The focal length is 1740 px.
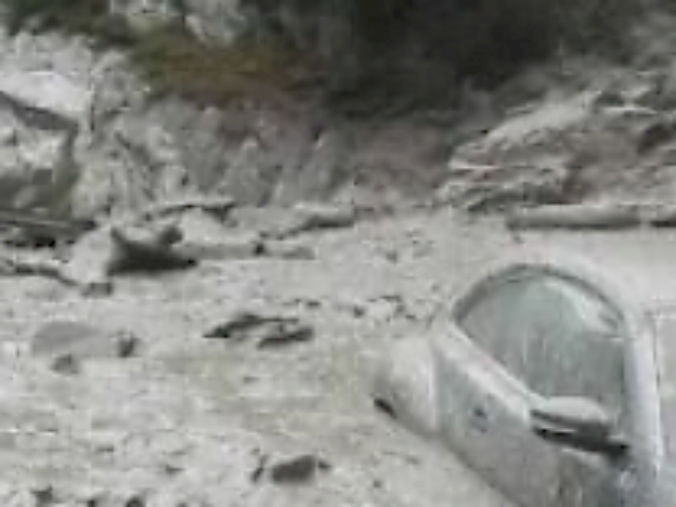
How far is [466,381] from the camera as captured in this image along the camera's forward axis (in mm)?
6807

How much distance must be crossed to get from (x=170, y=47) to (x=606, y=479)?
70.3 ft

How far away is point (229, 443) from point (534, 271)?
193cm

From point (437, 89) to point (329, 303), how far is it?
12.1 meters

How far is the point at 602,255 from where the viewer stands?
6481 mm

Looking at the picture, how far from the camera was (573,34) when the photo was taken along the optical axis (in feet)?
78.2

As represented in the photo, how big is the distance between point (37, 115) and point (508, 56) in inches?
276

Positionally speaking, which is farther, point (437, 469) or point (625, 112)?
point (625, 112)

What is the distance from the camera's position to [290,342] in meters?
10.6

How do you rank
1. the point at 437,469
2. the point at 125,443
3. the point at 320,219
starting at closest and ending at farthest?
1. the point at 437,469
2. the point at 125,443
3. the point at 320,219

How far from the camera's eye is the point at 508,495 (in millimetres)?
6250

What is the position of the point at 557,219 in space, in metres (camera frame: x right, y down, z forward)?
(1.96, -0.30, 15.50)

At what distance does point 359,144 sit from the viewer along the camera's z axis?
23719 millimetres

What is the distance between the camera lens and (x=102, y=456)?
784 centimetres

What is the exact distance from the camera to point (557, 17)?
78.9ft

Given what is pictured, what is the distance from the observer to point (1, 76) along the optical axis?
86.9 ft

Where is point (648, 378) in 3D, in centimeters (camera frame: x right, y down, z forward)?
(100, 40, 558)

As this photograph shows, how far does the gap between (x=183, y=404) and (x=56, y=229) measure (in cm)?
899

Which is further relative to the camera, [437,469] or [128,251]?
[128,251]

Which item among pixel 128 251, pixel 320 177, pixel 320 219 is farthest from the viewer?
pixel 320 177

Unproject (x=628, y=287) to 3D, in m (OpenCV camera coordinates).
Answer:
(1.01, 0.12, 6.00)

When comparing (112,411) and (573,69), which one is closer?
(112,411)

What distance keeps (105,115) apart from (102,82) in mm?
825
